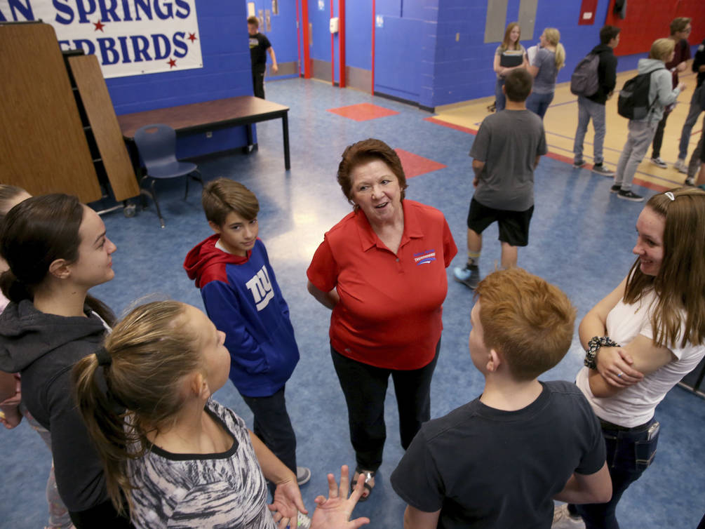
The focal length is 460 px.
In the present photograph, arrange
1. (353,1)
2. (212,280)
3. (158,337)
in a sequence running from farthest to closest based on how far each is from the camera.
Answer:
(353,1), (212,280), (158,337)

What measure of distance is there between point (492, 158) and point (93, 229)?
268 cm

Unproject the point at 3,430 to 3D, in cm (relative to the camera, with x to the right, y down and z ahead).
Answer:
(-199, 95, 267)

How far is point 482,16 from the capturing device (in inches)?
332

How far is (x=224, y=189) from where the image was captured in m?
1.93

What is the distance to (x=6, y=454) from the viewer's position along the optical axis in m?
2.51

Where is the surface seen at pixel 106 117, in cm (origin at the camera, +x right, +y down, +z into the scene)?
(-252, -150, 478)

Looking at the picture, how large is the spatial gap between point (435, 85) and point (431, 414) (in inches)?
280

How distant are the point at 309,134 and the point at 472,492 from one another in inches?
276

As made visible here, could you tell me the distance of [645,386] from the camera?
1533mm

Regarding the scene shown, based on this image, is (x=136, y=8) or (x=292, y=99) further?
(x=292, y=99)

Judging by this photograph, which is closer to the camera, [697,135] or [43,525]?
[43,525]

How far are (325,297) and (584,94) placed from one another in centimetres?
511

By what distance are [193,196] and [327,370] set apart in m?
3.43

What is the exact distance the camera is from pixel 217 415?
1234mm

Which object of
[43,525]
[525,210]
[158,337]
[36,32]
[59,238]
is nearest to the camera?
[158,337]

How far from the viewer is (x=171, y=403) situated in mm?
1008

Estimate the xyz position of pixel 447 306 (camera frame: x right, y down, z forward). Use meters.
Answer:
(0.74, 0.33, 3.64)

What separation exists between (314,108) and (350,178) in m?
7.58

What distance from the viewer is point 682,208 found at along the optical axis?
1405mm

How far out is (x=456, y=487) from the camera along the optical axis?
1.10 m

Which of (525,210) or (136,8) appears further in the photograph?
(136,8)

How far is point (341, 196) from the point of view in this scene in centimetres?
555
